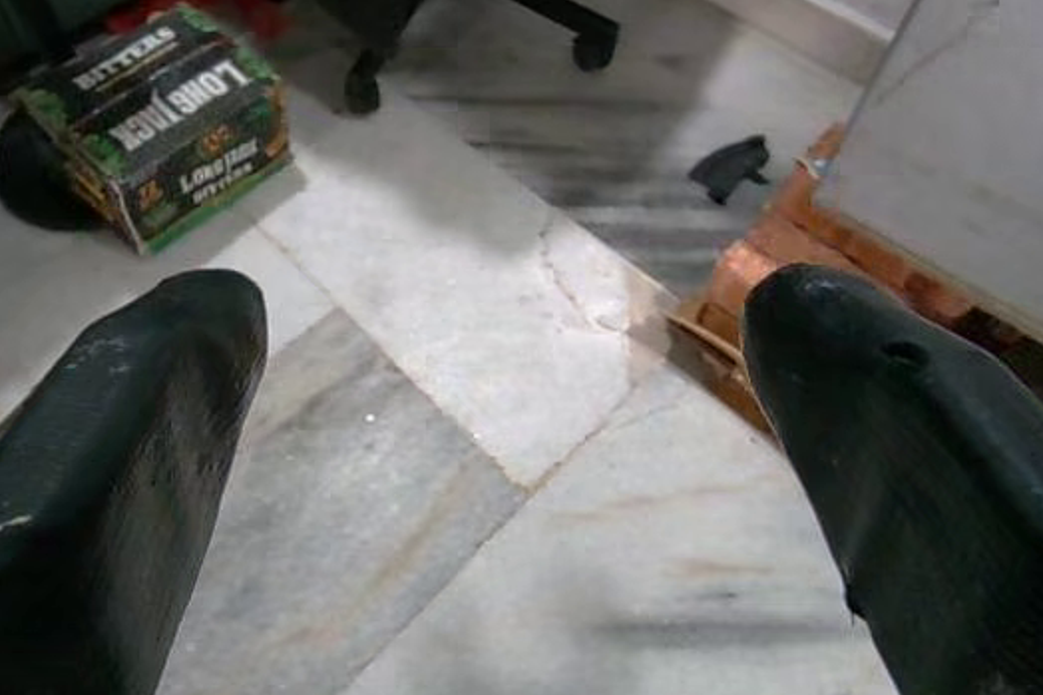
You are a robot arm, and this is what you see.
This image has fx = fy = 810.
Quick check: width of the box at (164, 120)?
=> Approx. 25.0 cm
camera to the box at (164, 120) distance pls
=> Approx. 88.8 cm
